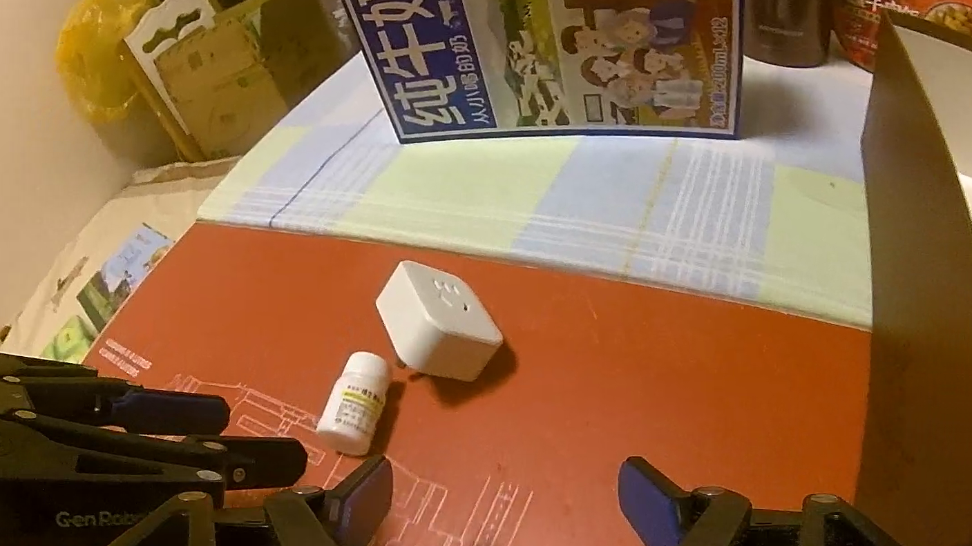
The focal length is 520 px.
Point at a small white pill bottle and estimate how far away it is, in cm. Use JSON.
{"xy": [356, 403], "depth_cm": 23.8}
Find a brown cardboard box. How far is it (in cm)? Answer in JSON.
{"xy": [921, 279], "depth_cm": 15.4}
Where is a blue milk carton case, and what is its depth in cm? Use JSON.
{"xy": [548, 3], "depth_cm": 28.5}
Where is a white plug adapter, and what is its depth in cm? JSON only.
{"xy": [439, 320], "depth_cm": 22.9}
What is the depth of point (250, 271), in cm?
36.4
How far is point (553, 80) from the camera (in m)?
0.336
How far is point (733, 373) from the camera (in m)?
0.233
